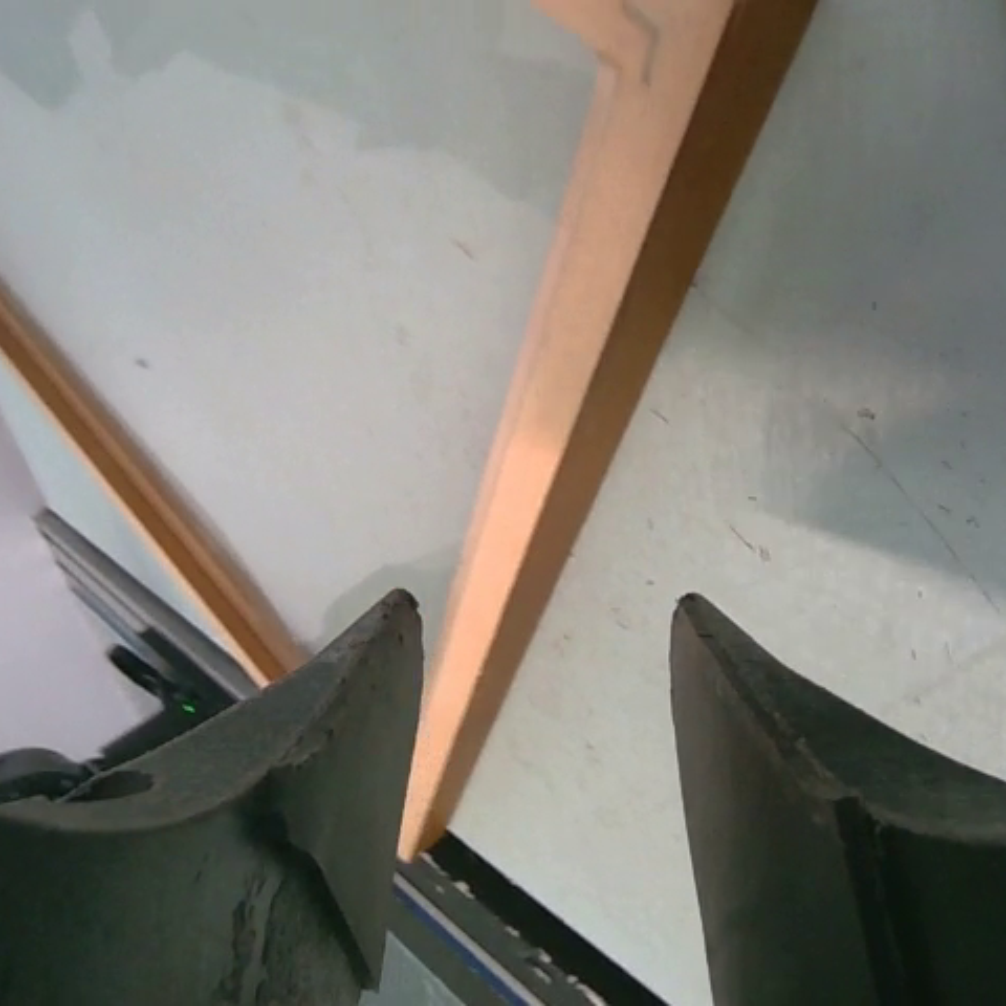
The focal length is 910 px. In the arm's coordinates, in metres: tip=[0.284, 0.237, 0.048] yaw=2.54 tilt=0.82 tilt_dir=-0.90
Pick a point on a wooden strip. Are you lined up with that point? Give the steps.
Wooden strip: at (698, 53)
Spot straight below the gripper: (685, 507)
Gap right in the picture ≈ 0.007 m
Gap up in the picture ≈ 0.083 m
Picture right, in the arm's axes = (cos(yaw), sin(yaw)) = (cos(2.54), sin(2.54)) = (-0.824, 0.566)
Picture up, in the arm's axes = (-sin(yaw), cos(yaw)) = (-0.566, -0.824)
Move = gap right × picture right + gap up × picture up = 0.007 × (-0.824, 0.566) + 0.083 × (-0.566, -0.824) = (-0.053, -0.064) m
Target = tip + move = (0.284, 0.237) + (-0.053, -0.064) = (0.231, 0.173) m
Length of the move = √((-0.053)² + (-0.064)²) = 0.083 m
Lined up (within 0.02 m)? 0.083 ≥ 0.02, so no
